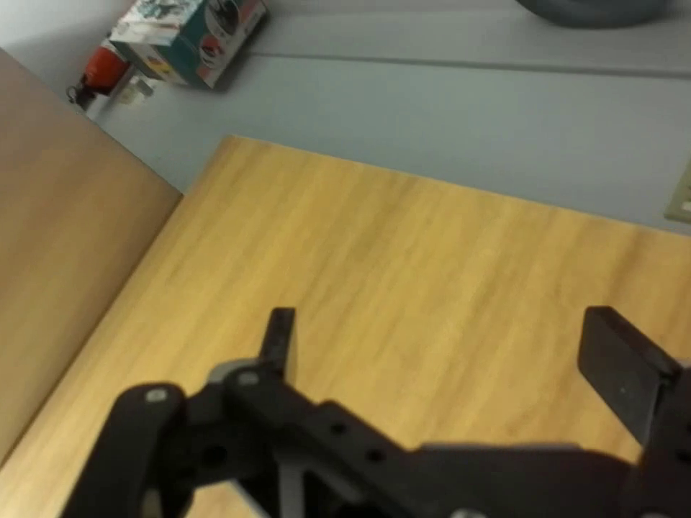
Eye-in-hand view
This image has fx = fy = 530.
Q: What distance is there between the spot at (220, 314) and the blurred teal-and-white cardboard box at (189, 42)? A rough figure will do.
A: 96 cm.
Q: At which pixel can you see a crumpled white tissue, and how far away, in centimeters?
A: I'd need a view that shows the crumpled white tissue, and this one doesn't.
